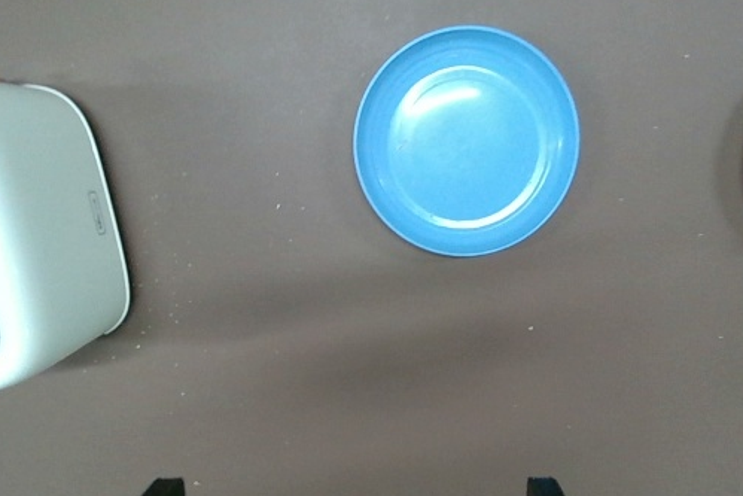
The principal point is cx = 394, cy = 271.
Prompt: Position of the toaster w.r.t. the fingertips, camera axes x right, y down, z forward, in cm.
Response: (-24.8, -5.9, 23.1)

